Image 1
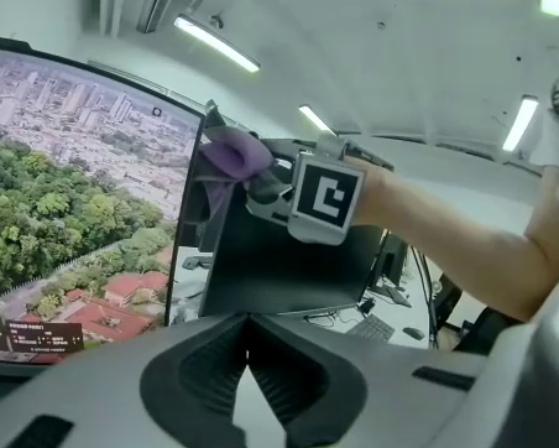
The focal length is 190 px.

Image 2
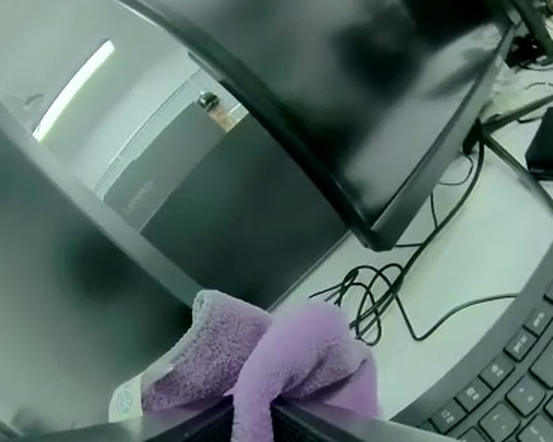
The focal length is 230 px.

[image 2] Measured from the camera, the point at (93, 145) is 2.31 m away.
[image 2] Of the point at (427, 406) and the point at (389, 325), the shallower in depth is the point at (427, 406).
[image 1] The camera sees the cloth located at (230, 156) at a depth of 0.21 m.
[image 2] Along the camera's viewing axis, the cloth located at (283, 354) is 0.09 m out.
